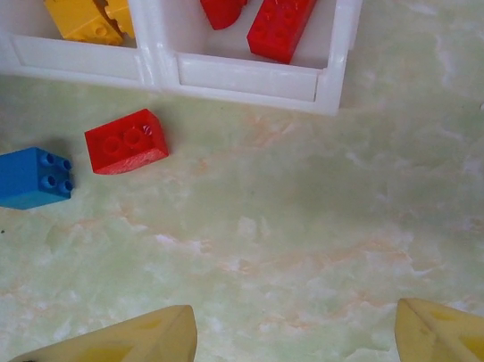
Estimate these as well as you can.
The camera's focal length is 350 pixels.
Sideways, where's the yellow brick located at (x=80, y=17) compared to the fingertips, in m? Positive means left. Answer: +0.152
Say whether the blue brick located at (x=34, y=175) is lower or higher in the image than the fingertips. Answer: higher
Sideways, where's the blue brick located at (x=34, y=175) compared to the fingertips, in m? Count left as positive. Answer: +0.171
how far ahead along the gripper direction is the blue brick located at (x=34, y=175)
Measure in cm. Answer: 14.1
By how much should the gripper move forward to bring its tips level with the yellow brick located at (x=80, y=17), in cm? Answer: 20.7
